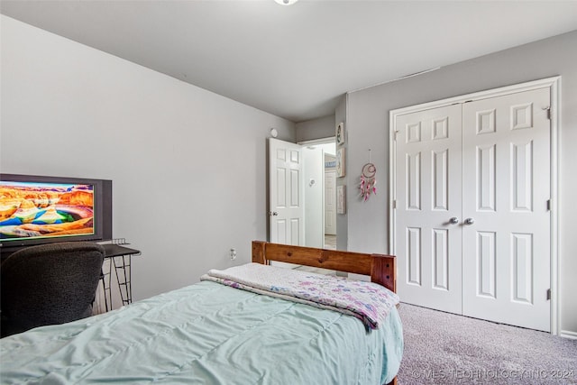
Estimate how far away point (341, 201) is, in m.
3.539
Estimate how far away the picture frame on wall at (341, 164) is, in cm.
361.9
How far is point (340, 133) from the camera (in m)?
3.632
